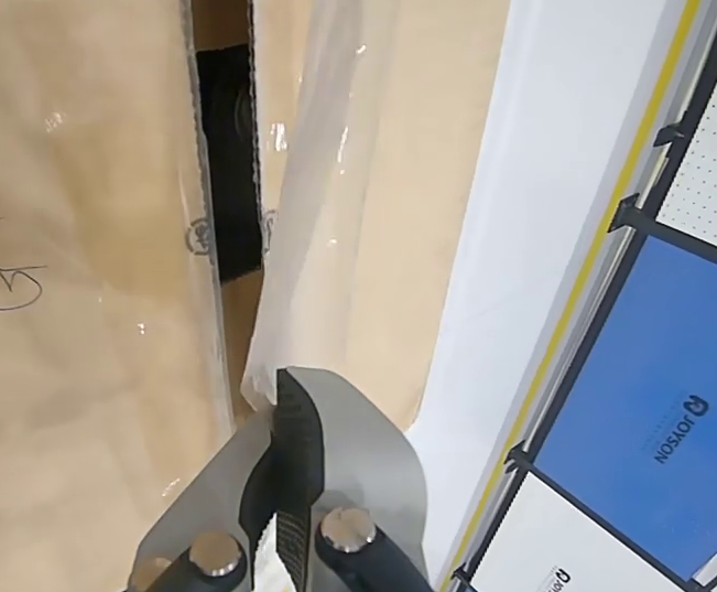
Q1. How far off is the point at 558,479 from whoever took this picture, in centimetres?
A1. About 289.9 centimetres.

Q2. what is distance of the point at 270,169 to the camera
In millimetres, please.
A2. About 133 millimetres.

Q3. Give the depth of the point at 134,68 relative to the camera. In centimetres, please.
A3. About 11.0 centimetres.

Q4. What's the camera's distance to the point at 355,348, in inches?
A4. About 8.6 inches.

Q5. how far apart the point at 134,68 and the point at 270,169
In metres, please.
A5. About 0.037 metres.

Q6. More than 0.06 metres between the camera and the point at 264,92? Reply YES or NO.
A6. YES.

